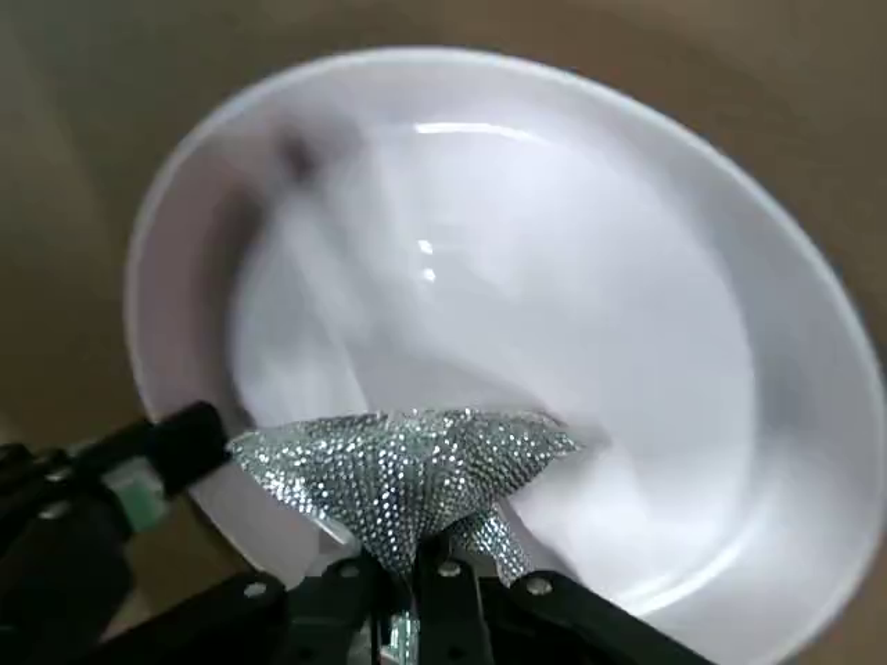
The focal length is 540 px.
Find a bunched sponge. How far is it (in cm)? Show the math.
Position in the image: (402, 470)
Edges: (401, 575), (406, 414)
Apparent span = √((406 − 401)² + (575 − 414)²) = 161 px
True span ≈ 3.5 cm
Distance = focal length × true span / apparent span = 540 × 3.5 / 161 = 11.7 cm
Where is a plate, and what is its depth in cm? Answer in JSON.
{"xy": [556, 293], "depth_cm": 12.4}
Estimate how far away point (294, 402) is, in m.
0.171
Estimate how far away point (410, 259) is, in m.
0.134
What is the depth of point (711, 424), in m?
0.126
